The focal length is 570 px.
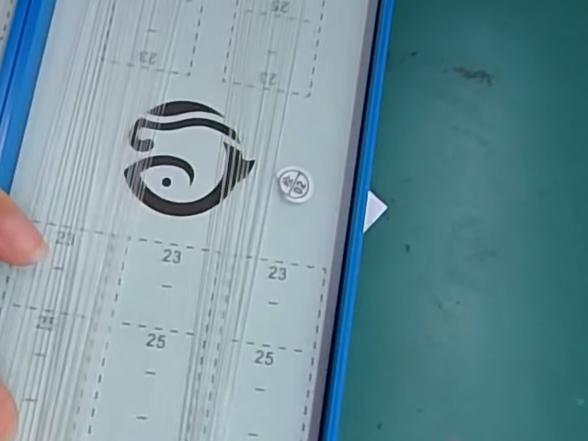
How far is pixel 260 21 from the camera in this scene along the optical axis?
0.486 feet

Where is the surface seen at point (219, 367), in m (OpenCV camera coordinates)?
(-0.017, 0.034, 0.133)

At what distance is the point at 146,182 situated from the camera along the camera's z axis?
13.7cm

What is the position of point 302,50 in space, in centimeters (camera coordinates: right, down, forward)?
(0.2, -4.4, 14.8)

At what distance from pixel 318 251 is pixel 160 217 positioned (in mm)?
39

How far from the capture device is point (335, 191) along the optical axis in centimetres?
14.4

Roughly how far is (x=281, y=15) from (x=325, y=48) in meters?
0.014

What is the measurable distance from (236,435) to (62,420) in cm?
3.9

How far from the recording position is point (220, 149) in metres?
0.141

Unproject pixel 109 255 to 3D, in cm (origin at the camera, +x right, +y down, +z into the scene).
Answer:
(-4.4, 0.8, 13.4)

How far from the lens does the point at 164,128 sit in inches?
5.53

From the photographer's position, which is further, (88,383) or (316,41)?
(316,41)

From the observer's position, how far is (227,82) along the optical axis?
0.474ft

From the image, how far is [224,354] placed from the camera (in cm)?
13.4

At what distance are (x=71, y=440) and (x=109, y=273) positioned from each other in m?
0.038

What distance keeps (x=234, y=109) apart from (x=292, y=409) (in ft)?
0.242

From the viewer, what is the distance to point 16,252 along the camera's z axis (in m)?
0.121

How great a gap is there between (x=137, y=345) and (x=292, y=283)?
3.9cm

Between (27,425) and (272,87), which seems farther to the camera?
(272,87)

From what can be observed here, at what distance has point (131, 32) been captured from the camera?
142mm
